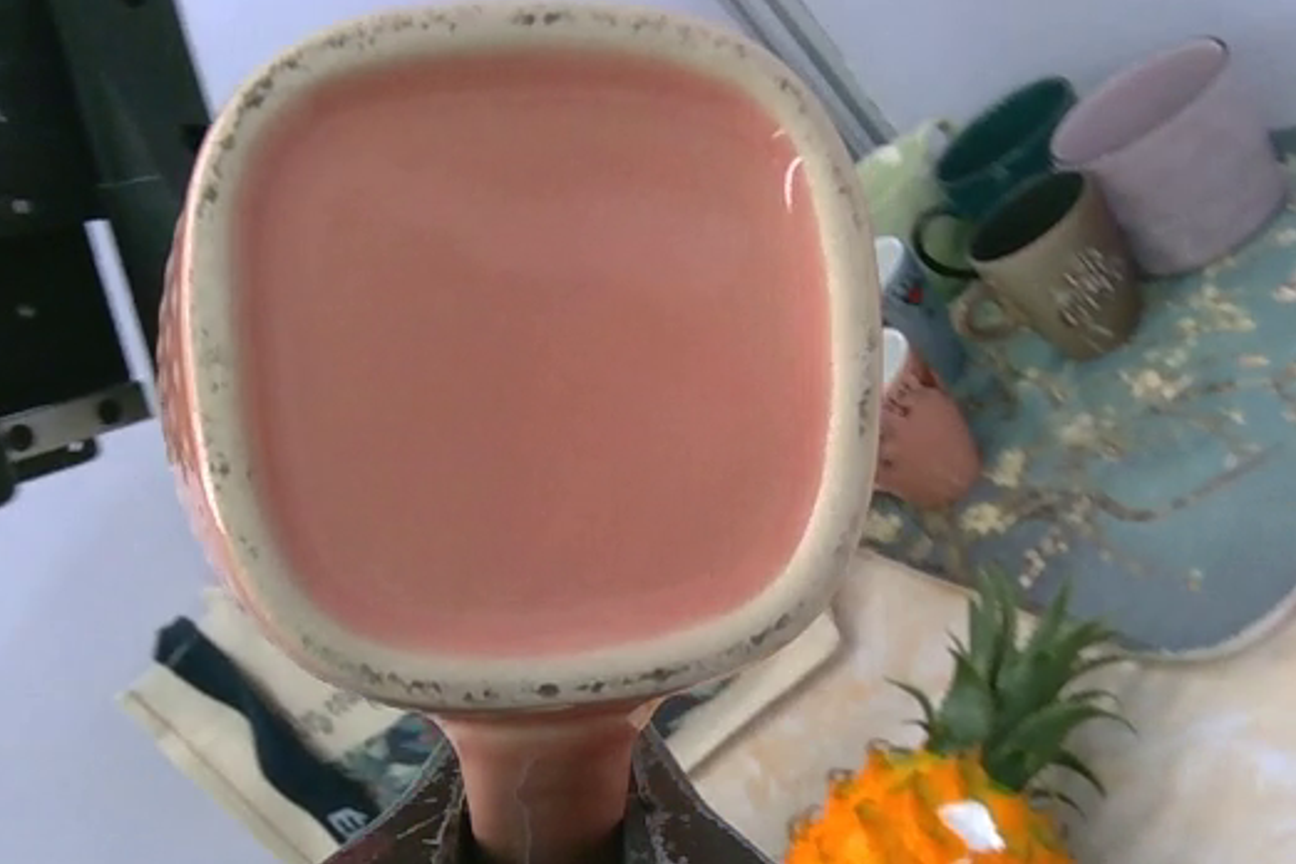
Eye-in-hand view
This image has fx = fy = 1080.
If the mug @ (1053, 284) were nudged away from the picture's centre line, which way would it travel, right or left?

right

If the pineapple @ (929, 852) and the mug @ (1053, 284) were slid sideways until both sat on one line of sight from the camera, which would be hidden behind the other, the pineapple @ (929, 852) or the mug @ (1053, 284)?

the mug

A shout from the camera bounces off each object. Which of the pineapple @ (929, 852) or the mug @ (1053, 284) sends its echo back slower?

the mug

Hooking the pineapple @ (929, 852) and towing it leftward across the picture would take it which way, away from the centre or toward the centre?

toward the centre

